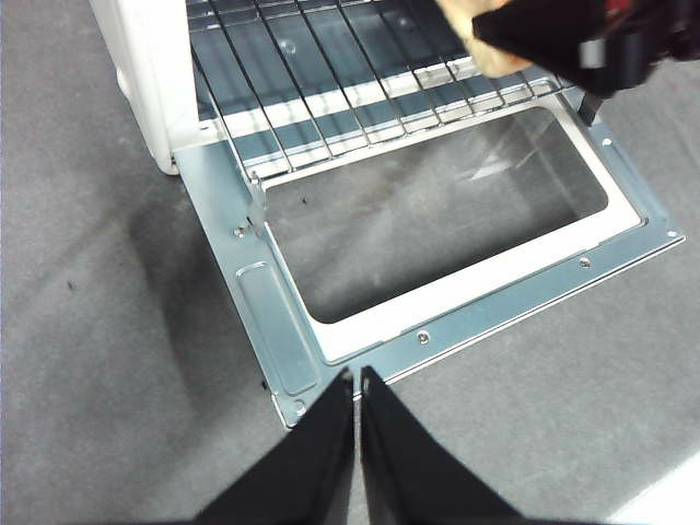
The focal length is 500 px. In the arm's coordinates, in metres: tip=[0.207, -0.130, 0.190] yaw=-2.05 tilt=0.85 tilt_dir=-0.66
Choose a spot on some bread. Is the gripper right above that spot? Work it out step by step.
Bread: at (494, 62)
Spot straight below the gripper: (301, 458)
Offset right in the image ≈ 0.078 m
Offset up in the image ≈ 0.175 m
Image right, in the arm's axes = (cos(yaw), sin(yaw)) = (cos(-2.05), sin(-2.05)) = (-0.461, -0.887)
Image up, in the arm's axes = (-sin(yaw), cos(yaw)) = (0.887, -0.461)
Move = offset right × image right + offset up × image up = 0.078 × (-0.461, -0.887) + 0.175 × (0.887, -0.461) = (0.119, -0.150) m
Target = tip + move = (0.207, -0.130) + (0.119, -0.150) = (0.326, -0.280) m
Length of the move = √(0.119² + (-0.150)²) = 0.191 m
Lined up (within 0.02 m)? 0.191 ≥ 0.02, so no
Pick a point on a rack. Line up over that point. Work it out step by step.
Rack: at (317, 95)
Spot straight below the gripper: (301, 458)
Offset right in the image ≈ -0.005 m, after correcting for the viewing angle (in raw pixels, the point is right of the landing spot)
Offset up in the image ≈ 0.194 m
Image right, in the arm's axes = (cos(yaw), sin(yaw)) = (cos(-2.05), sin(-2.05)) = (-0.461, -0.887)
Image up, in the arm's axes = (-sin(yaw), cos(yaw)) = (0.887, -0.461)
Move = offset right × image right + offset up × image up = -0.005 × (-0.461, -0.887) + 0.194 × (0.887, -0.461) = (0.174, -0.085) m
Target = tip + move = (0.207, -0.130) + (0.174, -0.085) = (0.381, -0.215) m
Length of the move = √(0.174² + (-0.085)²) = 0.194 m
Already lined up (within 0.02 m)? 0.194 ≥ 0.02, so no
